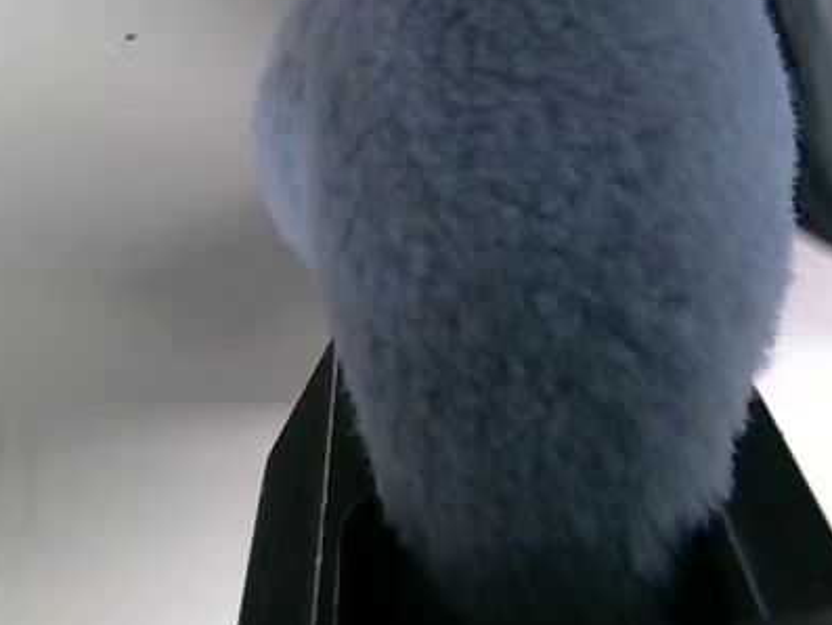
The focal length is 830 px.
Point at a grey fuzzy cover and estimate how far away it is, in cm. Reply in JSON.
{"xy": [541, 214], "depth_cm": 5.4}
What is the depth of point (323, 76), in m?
0.061
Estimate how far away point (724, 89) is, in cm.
5.7
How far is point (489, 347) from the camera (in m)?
0.054
